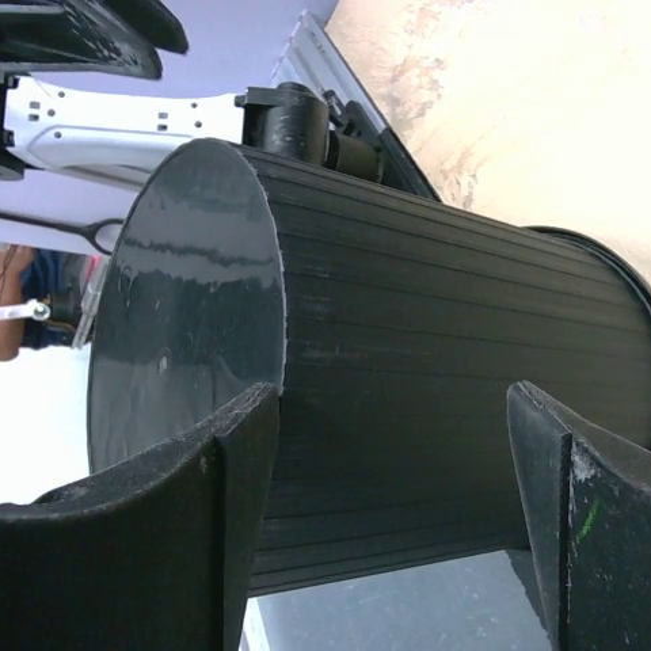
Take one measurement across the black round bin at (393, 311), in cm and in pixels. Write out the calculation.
Actual size: about 15.7 cm
Opposite edges: (330, 579), (431, 202)
Size in pixels = sqrt((431 - 330)^2 + (579 - 202)^2) = 390 px
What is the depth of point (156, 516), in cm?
7.1
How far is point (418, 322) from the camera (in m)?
0.20
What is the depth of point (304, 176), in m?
0.19
